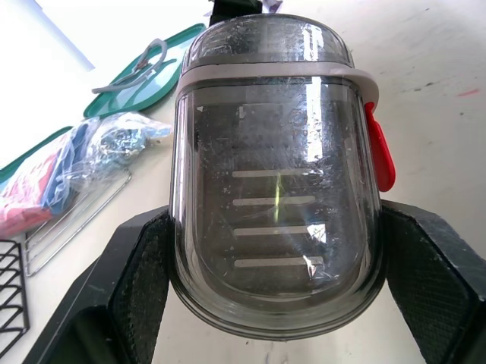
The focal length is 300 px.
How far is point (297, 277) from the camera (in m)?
0.078
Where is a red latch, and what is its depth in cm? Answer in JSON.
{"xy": [379, 149], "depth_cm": 10.4}
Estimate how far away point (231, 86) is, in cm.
9.4
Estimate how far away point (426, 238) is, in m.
0.068
